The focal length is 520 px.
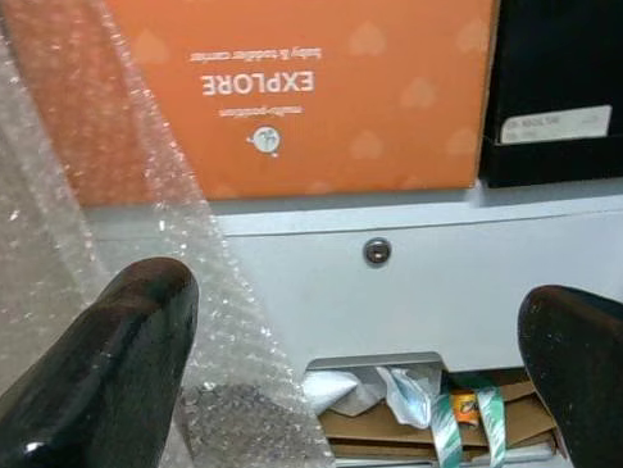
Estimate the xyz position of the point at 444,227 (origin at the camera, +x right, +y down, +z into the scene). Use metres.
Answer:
(0.095, -0.004, 0.386)

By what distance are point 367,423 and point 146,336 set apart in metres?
0.453

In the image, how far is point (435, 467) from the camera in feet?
1.684

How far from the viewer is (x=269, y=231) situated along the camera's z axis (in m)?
0.371

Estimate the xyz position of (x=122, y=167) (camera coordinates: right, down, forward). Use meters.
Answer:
(-0.109, -0.038, 0.321)

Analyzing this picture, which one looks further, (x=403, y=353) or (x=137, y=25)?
(x=403, y=353)

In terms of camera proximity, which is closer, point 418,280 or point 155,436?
point 155,436

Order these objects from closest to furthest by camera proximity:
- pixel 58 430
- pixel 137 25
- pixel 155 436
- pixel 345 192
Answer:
pixel 58 430
pixel 155 436
pixel 137 25
pixel 345 192

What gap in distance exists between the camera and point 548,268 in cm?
40.9

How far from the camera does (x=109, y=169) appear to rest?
319 mm

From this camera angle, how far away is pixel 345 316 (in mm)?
417

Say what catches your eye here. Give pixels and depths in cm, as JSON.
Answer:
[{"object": "green ribbon", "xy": [468, 427], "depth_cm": 50.6}]

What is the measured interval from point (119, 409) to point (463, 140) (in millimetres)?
319

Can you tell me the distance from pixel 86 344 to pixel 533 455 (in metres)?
0.553

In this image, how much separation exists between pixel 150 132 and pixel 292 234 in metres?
0.113

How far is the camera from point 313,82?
0.327 m

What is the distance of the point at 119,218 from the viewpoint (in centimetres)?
32.8

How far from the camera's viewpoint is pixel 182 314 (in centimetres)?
9.4
